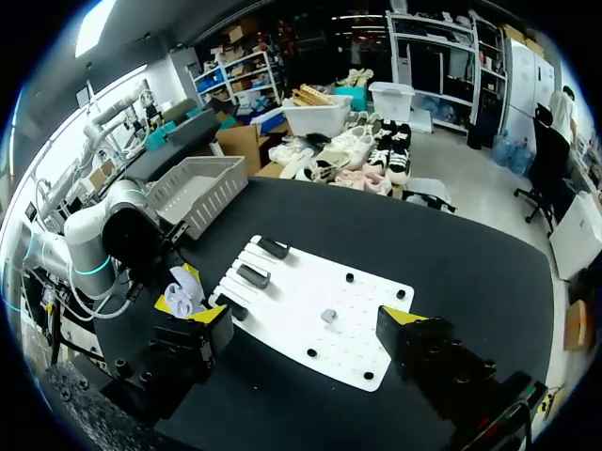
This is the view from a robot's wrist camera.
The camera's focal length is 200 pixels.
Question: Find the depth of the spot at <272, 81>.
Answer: 2.592 metres

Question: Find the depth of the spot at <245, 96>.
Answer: 2.862 metres

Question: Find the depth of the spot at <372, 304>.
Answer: 0.254 metres

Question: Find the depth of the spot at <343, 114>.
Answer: 1.018 metres

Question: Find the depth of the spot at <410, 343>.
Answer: 0.065 metres

